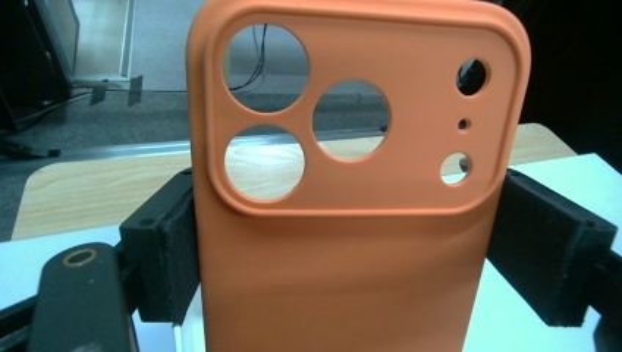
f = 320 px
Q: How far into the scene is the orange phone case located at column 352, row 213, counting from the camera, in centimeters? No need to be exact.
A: 8 cm
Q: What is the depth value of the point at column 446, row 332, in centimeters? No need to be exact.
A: 9 cm
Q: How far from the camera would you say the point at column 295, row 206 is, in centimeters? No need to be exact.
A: 8 cm
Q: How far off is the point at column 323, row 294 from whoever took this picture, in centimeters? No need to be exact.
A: 8 cm
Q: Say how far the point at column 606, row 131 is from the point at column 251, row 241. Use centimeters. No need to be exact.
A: 133 cm
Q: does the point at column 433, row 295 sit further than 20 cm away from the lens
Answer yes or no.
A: no
